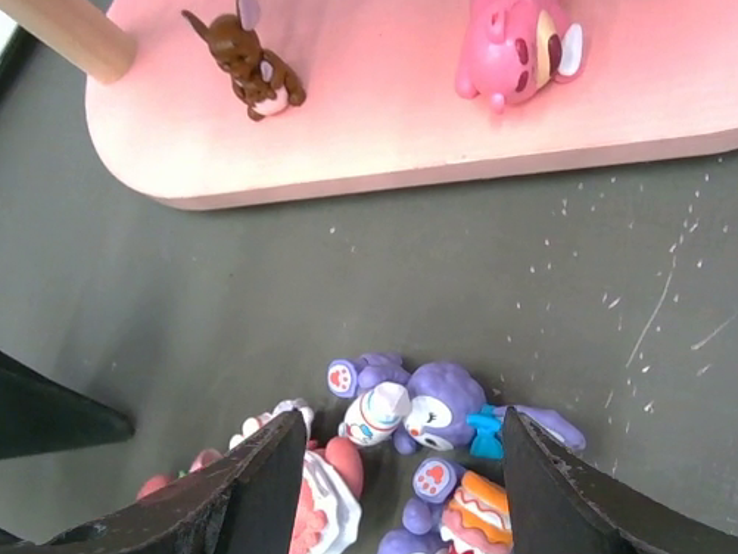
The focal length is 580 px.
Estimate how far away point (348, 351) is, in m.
0.258
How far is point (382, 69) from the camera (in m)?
0.247
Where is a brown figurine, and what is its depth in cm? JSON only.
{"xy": [265, 83], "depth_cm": 24.6}
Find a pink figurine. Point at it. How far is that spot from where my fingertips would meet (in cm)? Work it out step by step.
Where the fingertips would meet: at (403, 423), depth: about 14.9 cm
Pink figurine: at (522, 37), depth: about 19.0 cm
Ahead = object depth - fingertip depth = 19.0 - 14.9 = 4.1 cm
Right of the fingertips: about 3.8 cm
Down from the fingertips: about -12.2 cm
Total distance = sqrt(ahead^2 + right^2 + down^2) = sqrt(4.1^2 + 3.8^2 + (-12.2)^2) = 13.4 cm
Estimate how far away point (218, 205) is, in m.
0.281
